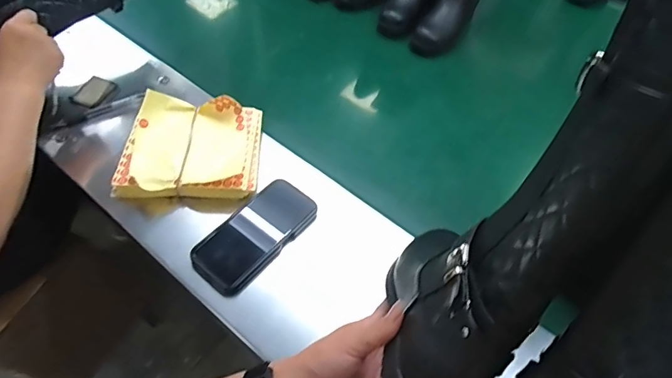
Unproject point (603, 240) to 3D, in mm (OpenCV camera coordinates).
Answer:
(137, 26, 221)

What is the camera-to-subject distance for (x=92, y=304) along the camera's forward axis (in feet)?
2.95

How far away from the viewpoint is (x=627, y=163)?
0.20 m

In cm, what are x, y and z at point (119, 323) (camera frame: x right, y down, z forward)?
(-49.9, 31.0, 99.2)

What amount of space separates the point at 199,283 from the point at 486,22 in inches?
47.58

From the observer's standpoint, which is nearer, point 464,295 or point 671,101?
point 671,101

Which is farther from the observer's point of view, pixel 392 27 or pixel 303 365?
pixel 392 27

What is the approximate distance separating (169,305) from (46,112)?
27.93 inches

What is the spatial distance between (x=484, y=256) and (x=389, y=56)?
0.62m

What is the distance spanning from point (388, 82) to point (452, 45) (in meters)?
0.19

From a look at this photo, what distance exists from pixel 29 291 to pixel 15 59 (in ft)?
1.32

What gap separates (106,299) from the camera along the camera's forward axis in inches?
36.55

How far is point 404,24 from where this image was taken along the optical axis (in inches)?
33.85

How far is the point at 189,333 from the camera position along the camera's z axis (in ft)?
4.02

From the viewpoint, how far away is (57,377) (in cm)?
91.1

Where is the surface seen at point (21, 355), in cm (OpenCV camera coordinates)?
(-57.8, 30.6, 79.1)

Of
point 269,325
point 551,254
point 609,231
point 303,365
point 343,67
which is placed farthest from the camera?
point 343,67

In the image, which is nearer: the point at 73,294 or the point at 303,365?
the point at 303,365

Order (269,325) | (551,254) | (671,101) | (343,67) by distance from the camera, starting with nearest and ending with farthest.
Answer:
(671,101), (551,254), (269,325), (343,67)

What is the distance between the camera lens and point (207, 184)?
57.7cm

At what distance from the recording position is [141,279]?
1.00 meters

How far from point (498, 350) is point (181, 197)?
1.493 feet

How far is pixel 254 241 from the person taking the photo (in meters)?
0.54
